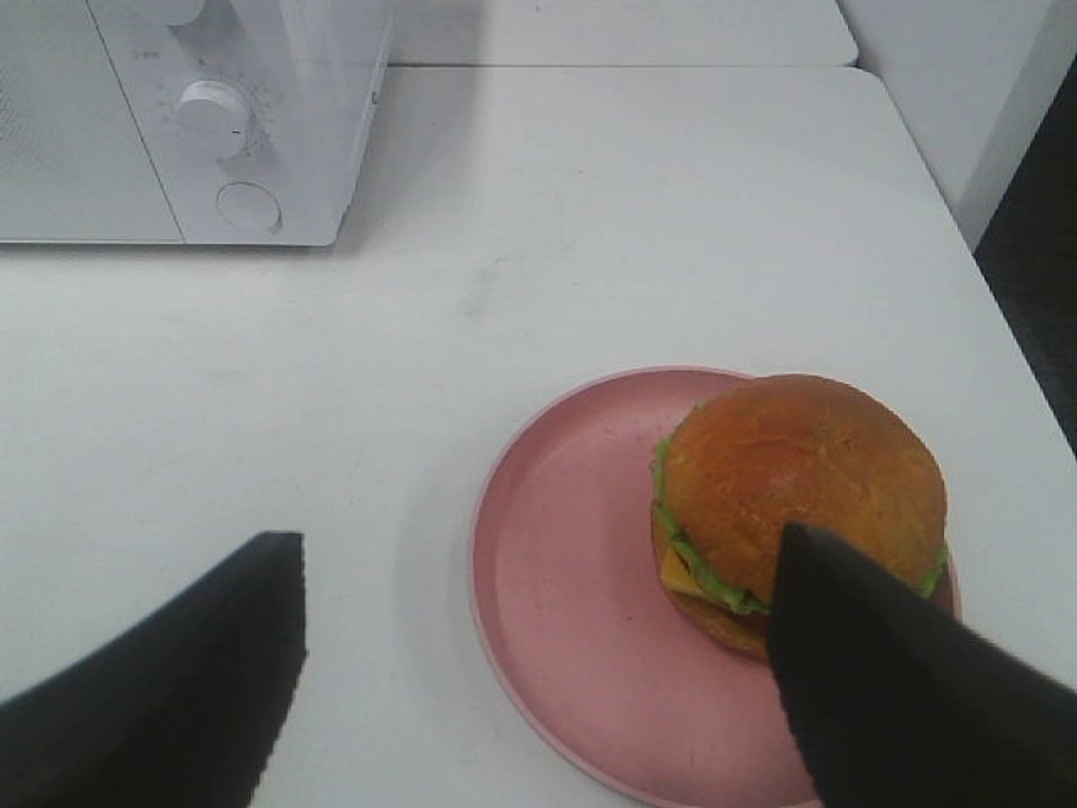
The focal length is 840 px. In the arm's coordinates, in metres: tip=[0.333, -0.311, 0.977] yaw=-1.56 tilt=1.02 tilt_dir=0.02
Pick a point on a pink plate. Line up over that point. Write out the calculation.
Pink plate: pixel (562, 574)
Going straight down, the gripper lands: below the picture
Error right in the picture ≈ 0.015 m
Error up in the picture ≈ 0.110 m
Picture right, in the arm's axes = (cos(yaw), sin(yaw)) = (cos(-1.56), sin(-1.56)) = (0.011, -1.000)
Picture up, in the arm's axes = (-sin(yaw), cos(yaw)) = (1.000, 0.011)
Move = error right × picture right + error up × picture up = 0.015 × (0.011, -1.000) + 0.110 × (1.000, 0.011) = (0.110, -0.014) m
Target = tip + move = (0.333, -0.311) + (0.110, -0.014) = (0.443, -0.325) m
Length of the move = √(0.110² + (-0.014)²) = 0.111 m
Lined up to begin with (within 0.02 m)? 0.111 ≥ 0.02, so no
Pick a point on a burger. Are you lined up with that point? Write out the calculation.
Burger: pixel (801, 472)
Going straight down, the gripper lands: below the picture
Error right in the picture ≈ 0.096 m
Error up in the picture ≈ 0.105 m
Picture right, in the arm's axes = (cos(yaw), sin(yaw)) = (cos(-1.56), sin(-1.56)) = (0.011, -1.000)
Picture up, in the arm's axes = (-sin(yaw), cos(yaw)) = (1.000, 0.011)
Move = error right × picture right + error up × picture up = 0.096 × (0.011, -1.000) + 0.105 × (1.000, 0.011) = (0.106, -0.095) m
Target = tip + move = (0.333, -0.311) + (0.106, -0.095) = (0.439, -0.406) m
Length of the move = √(0.106² + (-0.095)²) = 0.142 m
Lined up (within 0.02 m)? 0.142 ≥ 0.02, so no
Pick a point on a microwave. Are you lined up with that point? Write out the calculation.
Microwave: pixel (185, 118)
Going straight down, the gripper lands: below the picture
Error right in the picture ≈ -0.177 m
Error up in the picture ≈ 0.319 m
Picture right, in the arm's axes = (cos(yaw), sin(yaw)) = (cos(-1.56), sin(-1.56)) = (0.011, -1.000)
Picture up, in the arm's axes = (-sin(yaw), cos(yaw)) = (1.000, 0.011)
Move = error right × picture right + error up × picture up = -0.177 × (0.011, -1.000) + 0.319 × (1.000, 0.011) = (0.317, 0.181) m
Target = tip + move = (0.333, -0.311) + (0.317, 0.181) = (0.650, -0.130) m
Length of the move = √(0.317² + 0.181²) = 0.365 m
Lined up (within 0.02 m)? 0.365 ≥ 0.02, so no
